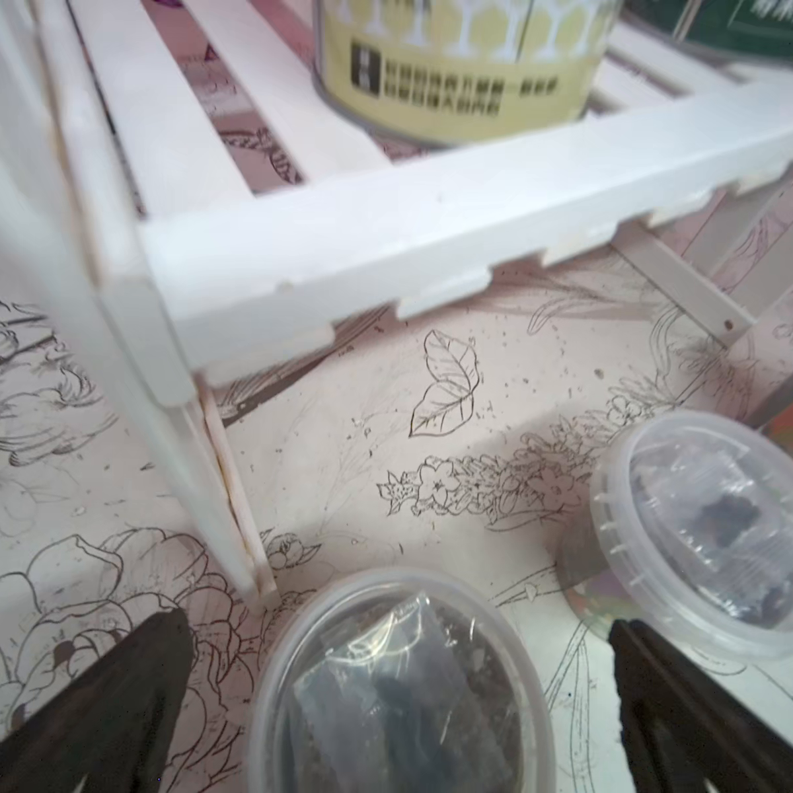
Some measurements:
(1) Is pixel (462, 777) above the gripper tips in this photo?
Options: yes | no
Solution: no
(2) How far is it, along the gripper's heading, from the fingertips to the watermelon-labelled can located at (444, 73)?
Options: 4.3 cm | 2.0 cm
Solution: 4.3 cm
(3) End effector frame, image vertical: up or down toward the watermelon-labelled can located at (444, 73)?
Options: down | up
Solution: up
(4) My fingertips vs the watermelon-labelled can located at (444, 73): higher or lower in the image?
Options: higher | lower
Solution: lower
